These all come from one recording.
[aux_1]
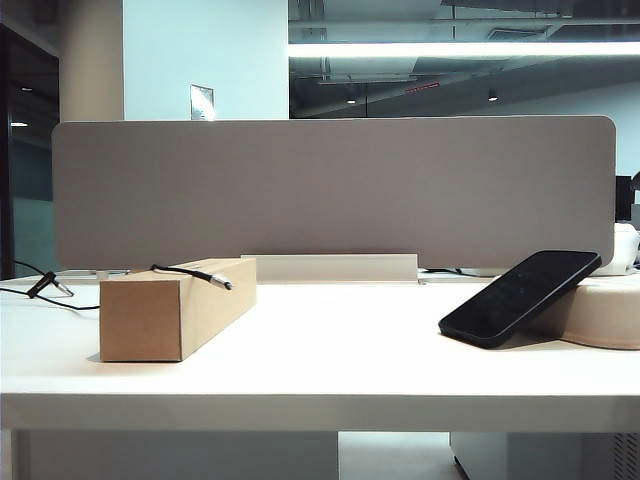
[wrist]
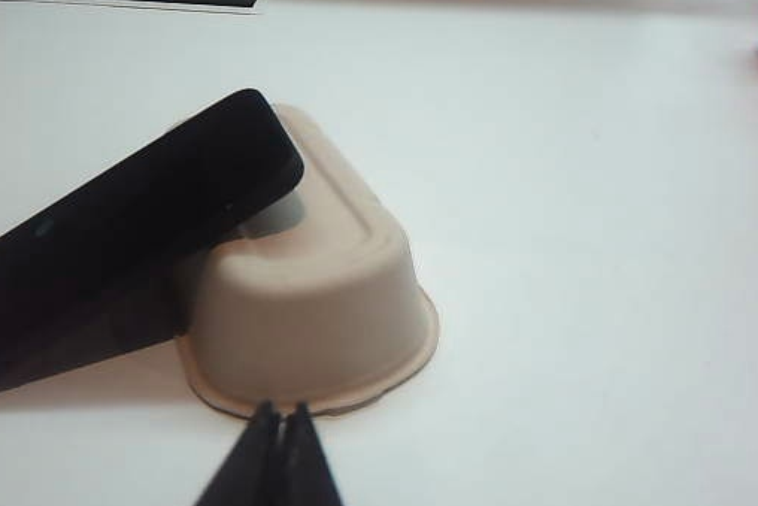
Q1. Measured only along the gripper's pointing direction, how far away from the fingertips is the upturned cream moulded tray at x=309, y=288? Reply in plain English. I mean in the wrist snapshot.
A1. In the gripper's forward direction, the gap from the tips to the upturned cream moulded tray at x=309, y=288 measures 5.2 in.

